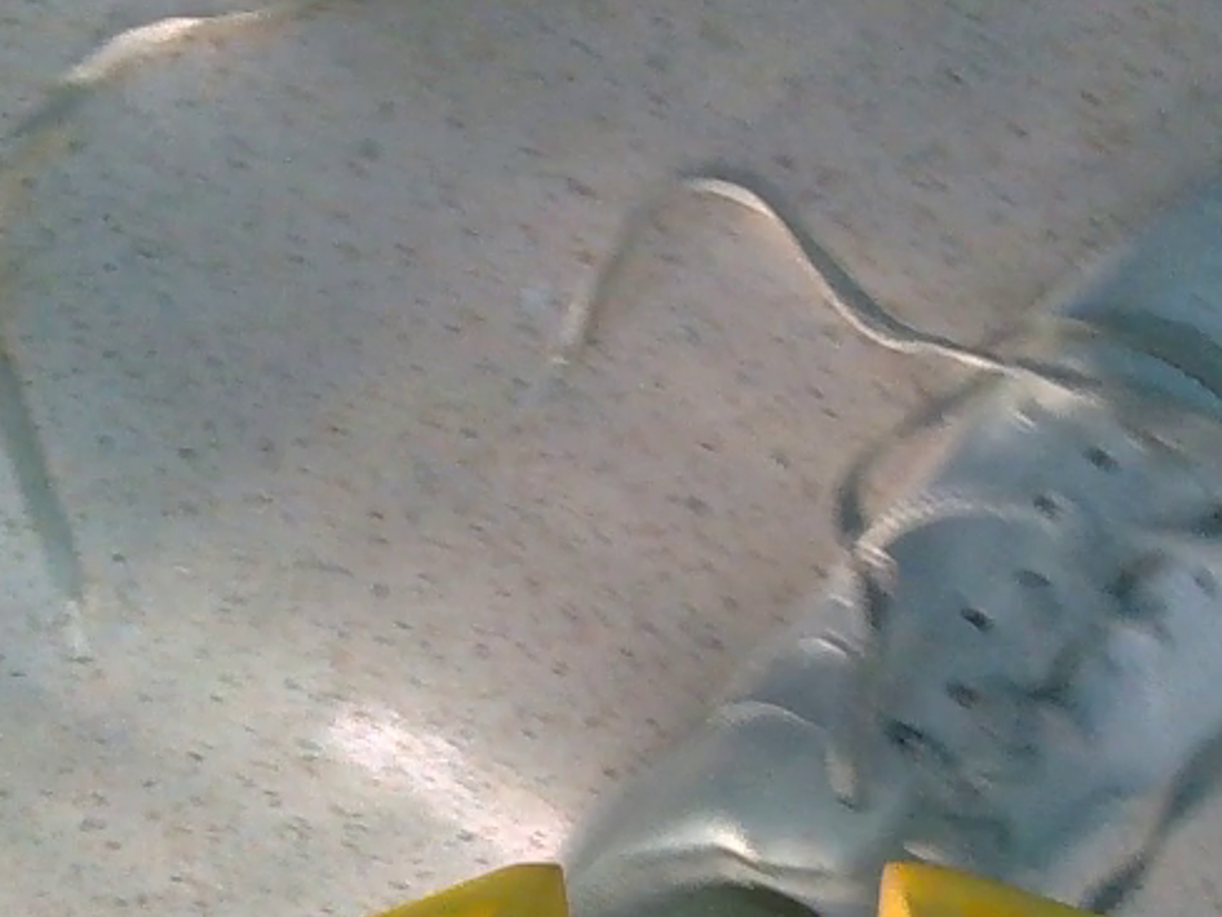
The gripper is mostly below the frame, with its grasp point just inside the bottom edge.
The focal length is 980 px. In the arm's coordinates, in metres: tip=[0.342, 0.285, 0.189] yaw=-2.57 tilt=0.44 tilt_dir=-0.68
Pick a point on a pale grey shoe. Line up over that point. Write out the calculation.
Pale grey shoe: at (1045, 650)
Spot straight below the gripper: (789, 717)
Error right in the picture ≈ 0.044 m
Error up in the picture ≈ 0.012 m
Picture right, in the arm's axes = (cos(yaw), sin(yaw)) = (cos(-2.57), sin(-2.57)) = (-0.841, -0.541)
Picture up, in the arm's axes = (-sin(yaw), cos(yaw)) = (0.541, -0.841)
Move = error right × picture right + error up × picture up = 0.044 × (-0.841, -0.541) + 0.012 × (0.541, -0.841) = (-0.031, -0.034) m
New position = tip + move = (0.342, 0.285) + (-0.031, -0.034) = (0.311, 0.251) m
Distance to move = √((-0.031)² + (-0.034)²) = 0.046 m
Lined up before the move (within 0.02 m)? 0.046 ≥ 0.02, so no
